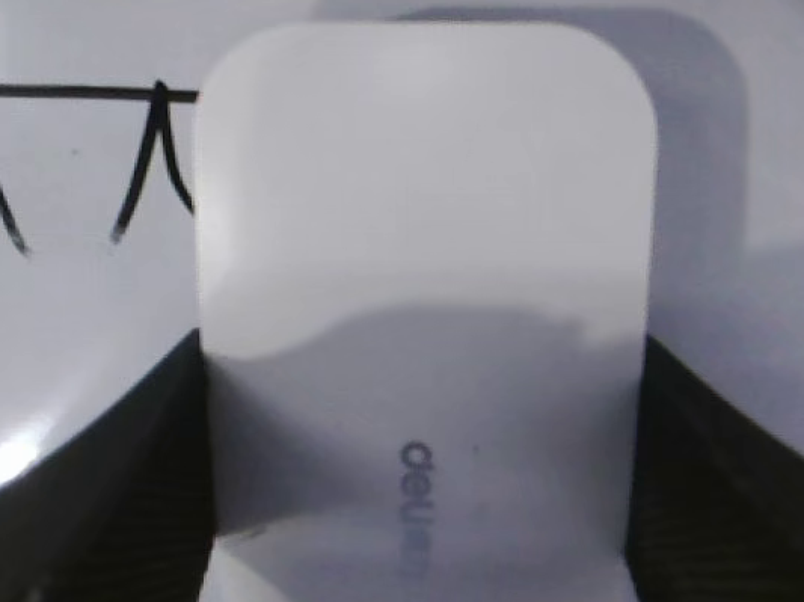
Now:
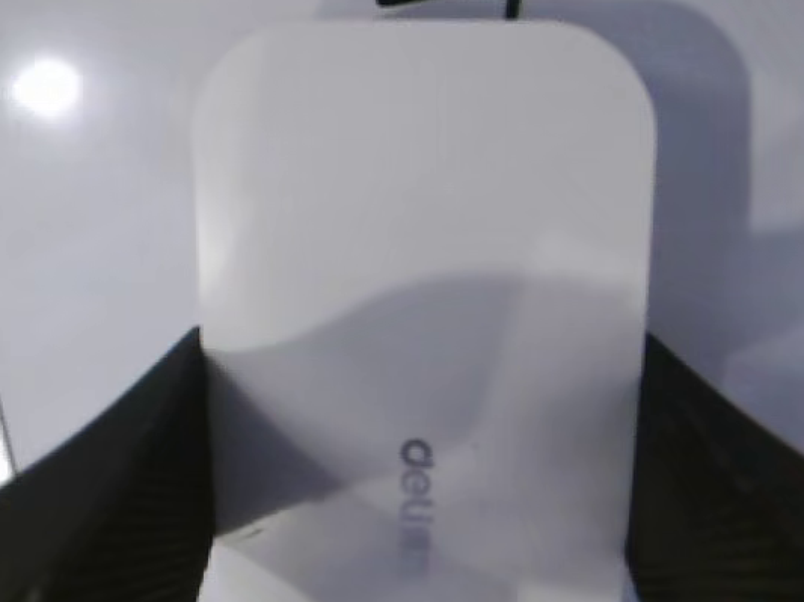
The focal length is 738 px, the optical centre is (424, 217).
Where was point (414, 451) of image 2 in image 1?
moved
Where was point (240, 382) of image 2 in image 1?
moved
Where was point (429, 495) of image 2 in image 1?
moved
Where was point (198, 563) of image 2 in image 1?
on the gripper
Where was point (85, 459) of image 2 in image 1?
on the gripper
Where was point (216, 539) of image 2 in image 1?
moved
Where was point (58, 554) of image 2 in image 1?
on the gripper
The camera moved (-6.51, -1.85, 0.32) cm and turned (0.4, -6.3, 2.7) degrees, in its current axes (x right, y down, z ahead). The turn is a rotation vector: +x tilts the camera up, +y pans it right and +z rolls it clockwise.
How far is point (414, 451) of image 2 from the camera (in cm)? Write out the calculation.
Same point in image 1: it moved, so can't triangulate
Depth by eye ≈ 10.4 cm
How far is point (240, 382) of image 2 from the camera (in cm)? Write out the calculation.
Same point in image 1: it moved, so can't triangulate
Depth by eye ≈ 10.4 cm
